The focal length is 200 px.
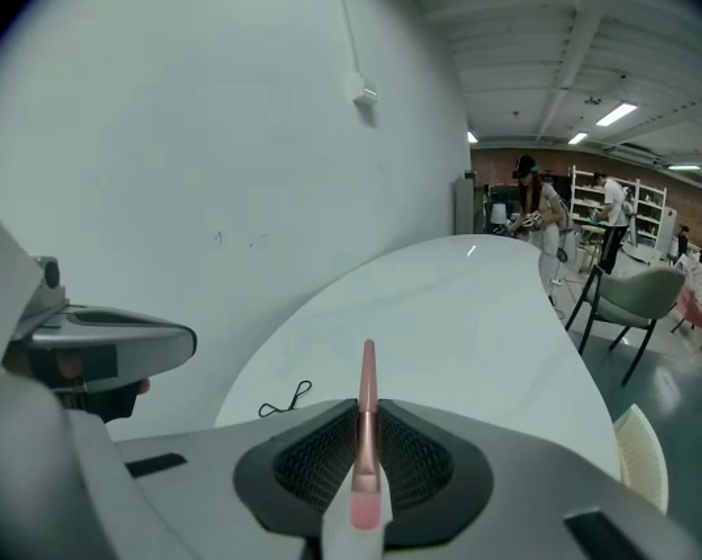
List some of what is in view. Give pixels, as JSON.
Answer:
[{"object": "slim pink stick", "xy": [366, 403]}]

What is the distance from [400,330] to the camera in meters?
0.337

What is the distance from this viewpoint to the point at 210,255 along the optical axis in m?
0.346

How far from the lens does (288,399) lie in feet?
0.796

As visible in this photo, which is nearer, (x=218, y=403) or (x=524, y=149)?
(x=218, y=403)

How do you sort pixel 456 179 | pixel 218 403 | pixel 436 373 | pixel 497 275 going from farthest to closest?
pixel 456 179
pixel 497 275
pixel 218 403
pixel 436 373

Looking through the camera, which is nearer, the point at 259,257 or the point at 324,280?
the point at 259,257

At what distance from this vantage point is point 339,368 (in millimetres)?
282

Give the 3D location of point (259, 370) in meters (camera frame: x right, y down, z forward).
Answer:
(-0.157, 0.151, 0.303)

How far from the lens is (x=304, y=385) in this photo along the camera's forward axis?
0.263 metres

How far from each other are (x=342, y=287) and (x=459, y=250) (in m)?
0.466

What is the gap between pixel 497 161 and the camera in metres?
4.048

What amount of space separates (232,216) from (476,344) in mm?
501

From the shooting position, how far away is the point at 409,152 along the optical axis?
83.0cm

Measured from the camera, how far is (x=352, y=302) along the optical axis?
0.456 metres

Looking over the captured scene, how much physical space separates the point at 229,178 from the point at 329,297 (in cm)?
34.7

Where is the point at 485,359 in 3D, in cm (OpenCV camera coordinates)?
(19.5, 11.2, 23.7)

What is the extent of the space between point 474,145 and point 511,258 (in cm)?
583.8
